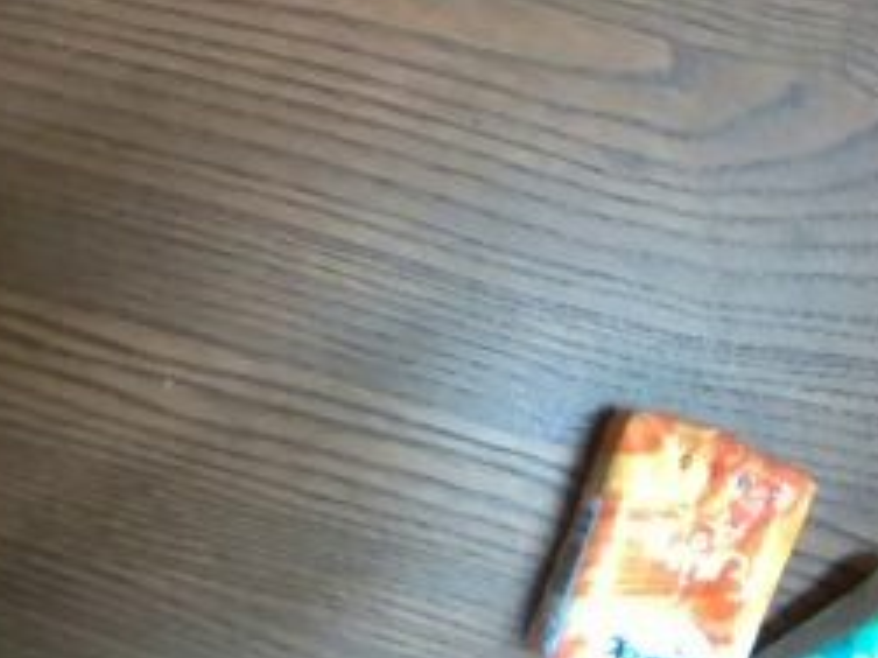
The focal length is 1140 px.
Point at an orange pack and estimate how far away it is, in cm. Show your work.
Position in the image: (694, 505)
Opposite edges: (571, 528), (767, 604)
Apparent size = sqrt((767 - 571)^2 + (604 - 528)^2) = 210 px
True size ≈ 5.5 cm
Distance from the camera = focal length * true size / apparent size = 1140 * 5.5 / 210 = 29.9 cm
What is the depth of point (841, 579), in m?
0.330
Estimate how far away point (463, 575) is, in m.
0.332
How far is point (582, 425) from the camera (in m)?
0.332
